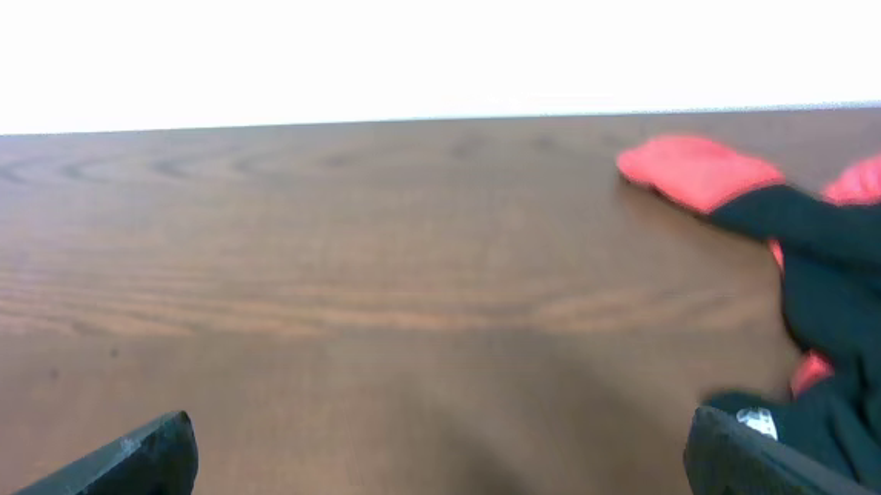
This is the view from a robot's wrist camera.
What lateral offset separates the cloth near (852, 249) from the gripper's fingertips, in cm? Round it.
30 centimeters right
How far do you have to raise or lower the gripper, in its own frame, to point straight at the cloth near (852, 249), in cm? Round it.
6 centimeters down
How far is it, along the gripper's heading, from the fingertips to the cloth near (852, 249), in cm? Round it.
~26 centimeters
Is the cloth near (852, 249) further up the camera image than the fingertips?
yes
